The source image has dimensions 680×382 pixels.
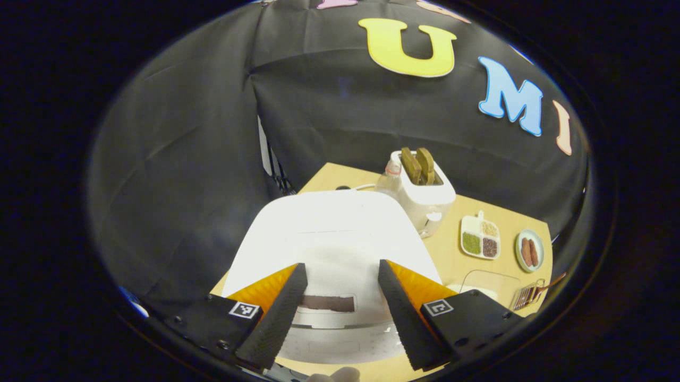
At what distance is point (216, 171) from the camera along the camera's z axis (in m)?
0.600

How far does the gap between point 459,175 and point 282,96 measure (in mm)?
841

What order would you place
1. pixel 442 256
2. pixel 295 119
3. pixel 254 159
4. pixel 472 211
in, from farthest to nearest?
pixel 254 159 → pixel 295 119 → pixel 472 211 → pixel 442 256

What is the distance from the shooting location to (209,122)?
0.476 m

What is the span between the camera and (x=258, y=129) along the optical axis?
746 mm

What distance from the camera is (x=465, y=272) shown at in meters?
0.310

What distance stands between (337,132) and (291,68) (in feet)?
1.248

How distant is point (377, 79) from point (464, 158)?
0.473 m

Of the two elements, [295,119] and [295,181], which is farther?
[295,181]

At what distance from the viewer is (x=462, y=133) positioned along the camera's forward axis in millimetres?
468

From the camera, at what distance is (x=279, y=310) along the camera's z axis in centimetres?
7.5

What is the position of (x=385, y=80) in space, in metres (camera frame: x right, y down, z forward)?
(0.156, -0.435, 0.444)

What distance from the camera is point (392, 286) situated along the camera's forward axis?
0.107 meters

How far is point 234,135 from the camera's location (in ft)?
2.006

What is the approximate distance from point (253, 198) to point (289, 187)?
308mm

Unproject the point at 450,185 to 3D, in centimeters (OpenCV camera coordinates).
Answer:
(26.5, -1.9, 34.3)

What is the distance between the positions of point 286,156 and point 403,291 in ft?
2.794

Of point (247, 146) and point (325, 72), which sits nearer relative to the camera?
point (325, 72)

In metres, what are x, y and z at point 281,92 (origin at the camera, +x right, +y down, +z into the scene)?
(-0.247, -0.484, 0.569)

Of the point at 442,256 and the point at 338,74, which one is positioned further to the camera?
the point at 338,74

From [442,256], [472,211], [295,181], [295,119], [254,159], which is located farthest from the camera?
[295,181]

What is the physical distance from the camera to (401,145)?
0.600 meters

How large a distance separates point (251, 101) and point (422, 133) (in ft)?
2.466
